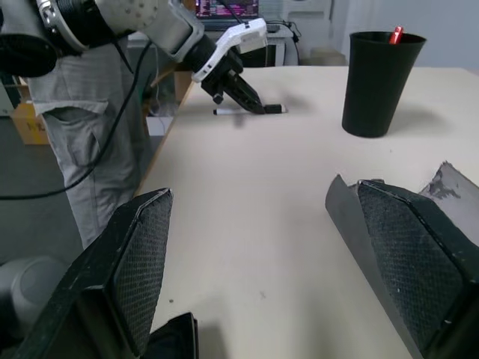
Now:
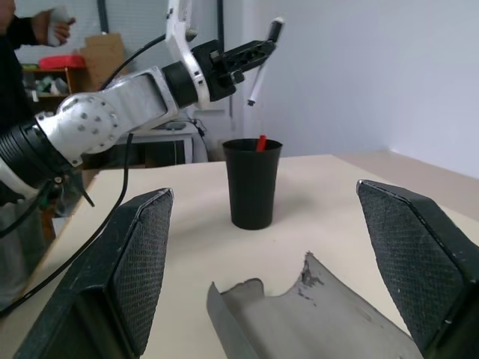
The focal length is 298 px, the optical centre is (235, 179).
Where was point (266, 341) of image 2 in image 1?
hidden
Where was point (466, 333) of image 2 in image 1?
on the gripper
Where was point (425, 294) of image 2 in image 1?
on the gripper
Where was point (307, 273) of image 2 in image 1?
[437, 184]
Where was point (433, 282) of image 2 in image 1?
on the gripper
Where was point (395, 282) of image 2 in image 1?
on the gripper
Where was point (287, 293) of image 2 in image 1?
hidden
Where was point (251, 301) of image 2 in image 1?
hidden
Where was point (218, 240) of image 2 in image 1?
[328, 142]
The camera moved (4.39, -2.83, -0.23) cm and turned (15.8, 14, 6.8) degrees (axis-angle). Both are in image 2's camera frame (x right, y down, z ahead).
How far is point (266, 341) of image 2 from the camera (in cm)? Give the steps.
Match in image 1: hidden, so can't triangulate
Depth ≈ 22.9 cm
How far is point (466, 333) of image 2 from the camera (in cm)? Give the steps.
Match in image 1: it moves with the camera, so can't triangulate
Depth ≈ 5.8 cm
